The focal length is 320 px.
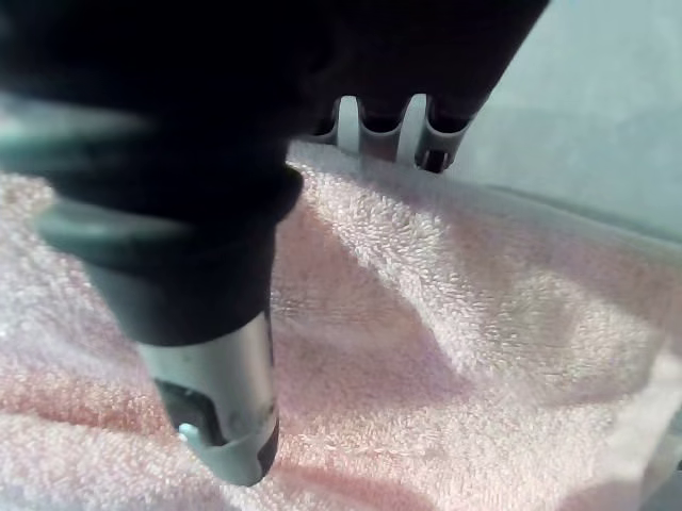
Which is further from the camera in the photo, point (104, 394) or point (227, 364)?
point (104, 394)

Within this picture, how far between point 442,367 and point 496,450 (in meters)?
0.049

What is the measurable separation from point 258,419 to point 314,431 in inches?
2.18

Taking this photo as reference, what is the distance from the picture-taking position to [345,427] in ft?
0.418

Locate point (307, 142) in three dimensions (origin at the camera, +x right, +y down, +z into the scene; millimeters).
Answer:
(-9, -44, 112)

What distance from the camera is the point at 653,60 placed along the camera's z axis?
0.424ft

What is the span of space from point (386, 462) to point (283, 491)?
0.138ft

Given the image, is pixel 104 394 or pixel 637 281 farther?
pixel 637 281

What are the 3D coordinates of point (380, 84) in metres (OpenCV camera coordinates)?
(0.010, -0.037, 0.065)

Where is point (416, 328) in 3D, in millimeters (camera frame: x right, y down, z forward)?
(32, 23, 123)

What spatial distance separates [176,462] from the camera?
0.347 feet

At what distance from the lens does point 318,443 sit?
0.125 m

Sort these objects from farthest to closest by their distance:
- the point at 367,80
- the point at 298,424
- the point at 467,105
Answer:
the point at 298,424 > the point at 467,105 > the point at 367,80

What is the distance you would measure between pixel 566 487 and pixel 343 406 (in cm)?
11.5

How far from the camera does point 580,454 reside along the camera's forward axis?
0.146 meters

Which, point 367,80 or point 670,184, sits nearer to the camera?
point 367,80

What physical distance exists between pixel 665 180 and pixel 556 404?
0.112 m

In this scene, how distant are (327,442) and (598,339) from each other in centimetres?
12.3

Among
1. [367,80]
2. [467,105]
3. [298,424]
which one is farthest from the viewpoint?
[298,424]

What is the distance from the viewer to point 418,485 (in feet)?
0.438

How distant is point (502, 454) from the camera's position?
5.54 inches

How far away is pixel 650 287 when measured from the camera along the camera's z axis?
0.139 m

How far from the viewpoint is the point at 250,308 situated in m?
0.063
